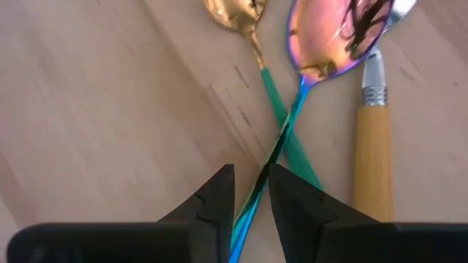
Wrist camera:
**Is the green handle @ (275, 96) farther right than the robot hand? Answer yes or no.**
Yes

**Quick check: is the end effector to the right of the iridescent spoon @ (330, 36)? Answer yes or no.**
No

